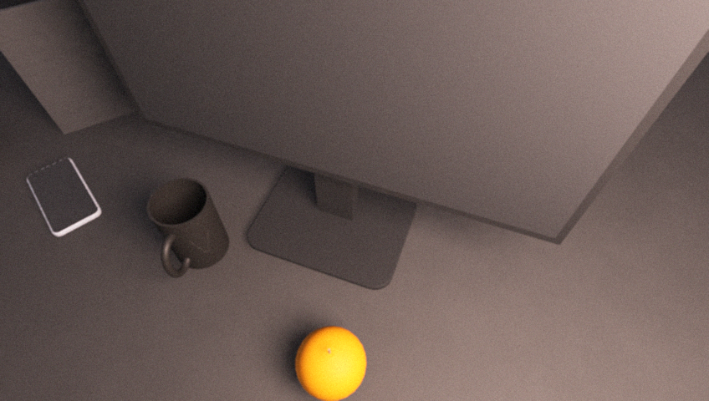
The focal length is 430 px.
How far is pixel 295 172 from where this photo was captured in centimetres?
69.4

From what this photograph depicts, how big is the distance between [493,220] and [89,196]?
0.59 metres

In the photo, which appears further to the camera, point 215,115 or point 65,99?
point 65,99

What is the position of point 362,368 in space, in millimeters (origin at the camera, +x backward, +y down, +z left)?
(-476, 185, -9)

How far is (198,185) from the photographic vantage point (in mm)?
559

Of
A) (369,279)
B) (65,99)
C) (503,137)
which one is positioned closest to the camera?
(503,137)

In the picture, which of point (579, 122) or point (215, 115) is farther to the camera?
point (215, 115)

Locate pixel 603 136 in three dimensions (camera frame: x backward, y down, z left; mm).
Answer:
(-369, -55, -212)

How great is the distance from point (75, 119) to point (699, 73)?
46.35 inches

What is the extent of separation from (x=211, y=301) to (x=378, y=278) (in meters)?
0.22

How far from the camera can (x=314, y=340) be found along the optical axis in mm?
477

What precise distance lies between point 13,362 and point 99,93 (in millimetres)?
433

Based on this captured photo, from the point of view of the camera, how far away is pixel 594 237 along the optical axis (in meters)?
0.64

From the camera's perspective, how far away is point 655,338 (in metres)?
0.55

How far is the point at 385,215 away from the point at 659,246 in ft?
1.31

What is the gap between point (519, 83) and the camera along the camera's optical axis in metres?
0.36

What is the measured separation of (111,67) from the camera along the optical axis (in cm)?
71.3

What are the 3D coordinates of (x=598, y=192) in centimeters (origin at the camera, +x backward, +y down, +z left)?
(-41.9, -0.8, -23.6)

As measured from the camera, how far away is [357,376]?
0.47m

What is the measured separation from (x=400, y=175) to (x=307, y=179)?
0.22 metres

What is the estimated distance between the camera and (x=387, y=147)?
47.5 cm

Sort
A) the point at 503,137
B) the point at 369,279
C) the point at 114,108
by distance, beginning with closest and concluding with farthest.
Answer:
the point at 503,137 < the point at 369,279 < the point at 114,108
